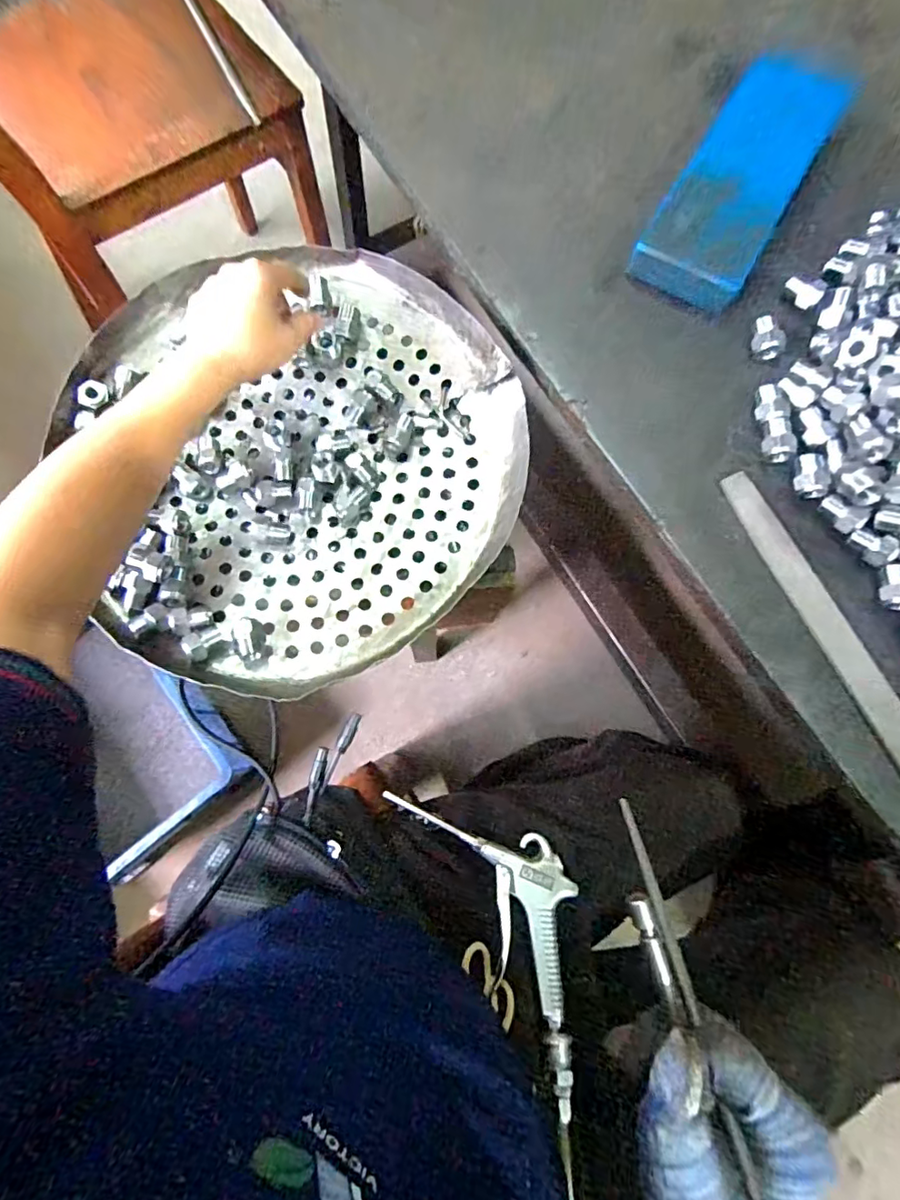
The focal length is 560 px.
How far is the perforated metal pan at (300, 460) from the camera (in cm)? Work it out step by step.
Opposite edges: (41, 454), (528, 454)
True span ≈ 41.2 cm
Apparent span = 528 - 41 = 487 px
Depth = focal length * true span / apparent span = 560 * 41.2 / 487 = 47.4 cm
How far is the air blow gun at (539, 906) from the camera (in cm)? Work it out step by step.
Opposite edges: (384, 791), (565, 1124)
True span ≈ 30.5 cm
Apparent span = sqrt((565 - 384)^2 + (1124 - 791)^2) = 379 px
Depth = focal length * true span / apparent span = 560 * 30.5 / 379 = 45.1 cm
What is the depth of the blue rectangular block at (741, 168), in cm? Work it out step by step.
Opposite edges: (808, 62), (670, 298)
True span ≈ 22.9 cm
Apparent span = sqrt((808 - 670)^2 + (298 - 62)^2) = 273 px
Depth = focal length * true span / apparent span = 560 * 22.9 / 273 = 47.0 cm
